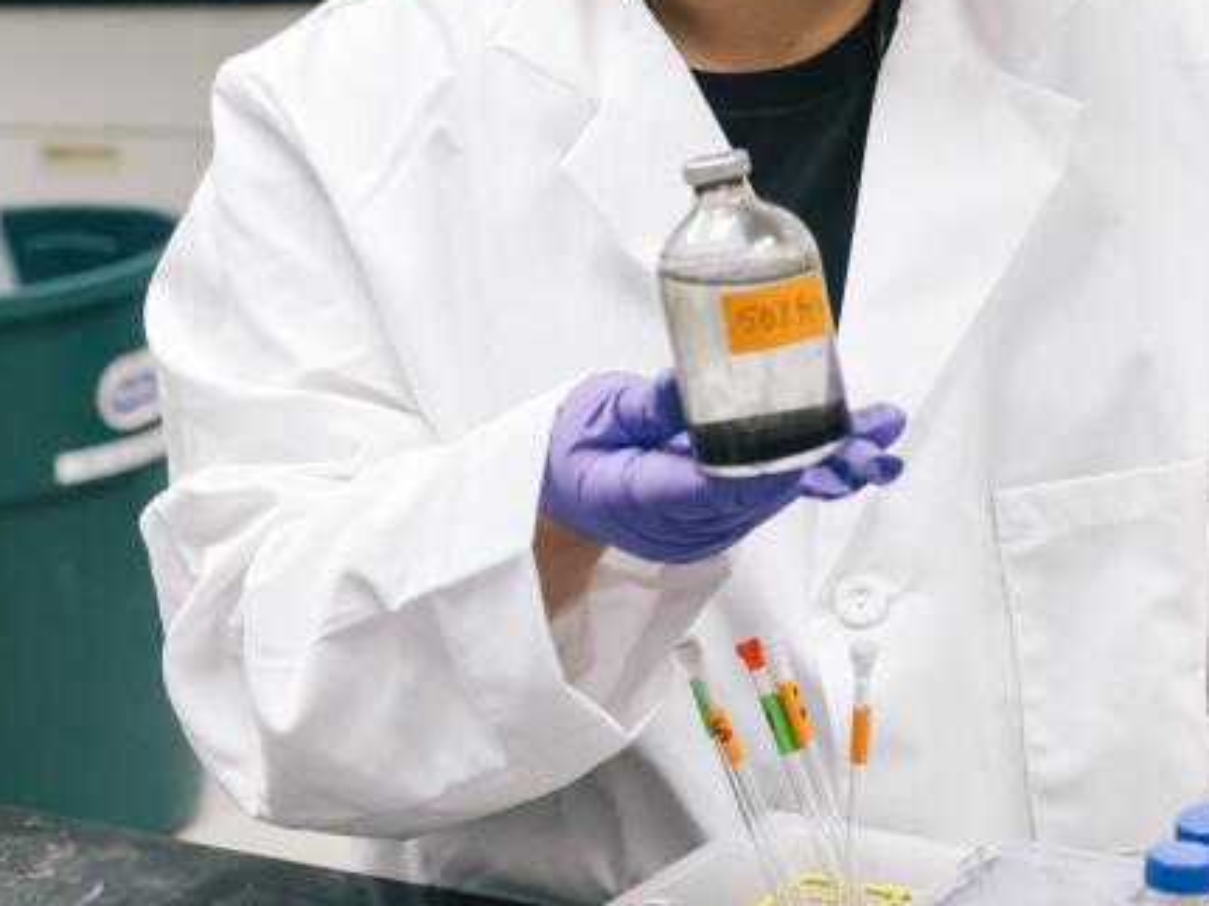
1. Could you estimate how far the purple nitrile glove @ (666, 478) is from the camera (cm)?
166.2 cm or so.
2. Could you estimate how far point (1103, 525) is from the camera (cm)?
188.6 cm or so.
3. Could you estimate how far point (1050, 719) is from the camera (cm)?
188.7 cm or so.
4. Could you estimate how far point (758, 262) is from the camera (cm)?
154.7 cm or so.
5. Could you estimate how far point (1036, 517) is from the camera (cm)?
188.9 cm or so.
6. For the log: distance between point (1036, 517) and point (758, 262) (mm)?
Just about 397 mm.
